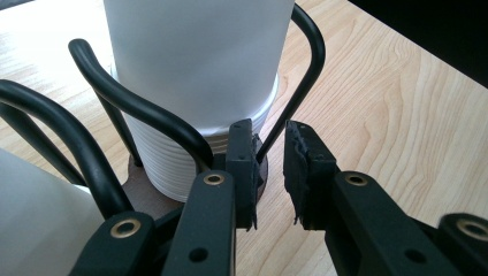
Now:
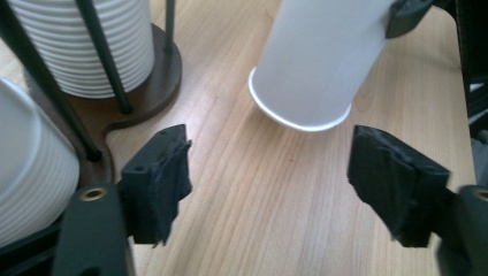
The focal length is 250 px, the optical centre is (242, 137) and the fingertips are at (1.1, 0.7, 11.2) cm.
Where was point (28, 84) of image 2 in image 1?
[130, 172]
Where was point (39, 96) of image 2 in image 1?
[134, 186]
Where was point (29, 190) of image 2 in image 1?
out of view
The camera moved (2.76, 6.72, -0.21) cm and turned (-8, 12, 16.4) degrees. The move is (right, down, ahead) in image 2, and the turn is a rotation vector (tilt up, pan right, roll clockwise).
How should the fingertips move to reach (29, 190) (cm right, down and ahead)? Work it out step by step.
Match in image 1: out of view, so can't triangulate
Depth by eye ≈ 10.5 cm
Right of the camera ≈ -9.1 cm
Down from the camera ≈ 2.2 cm
From the fingertips = (right, down, depth) - fingertips = (-9.1, 2.2, 10.5) - (1.1, 0.7, 11.2) = (-10.2, 1.5, -0.7) cm
Between the fingers? no
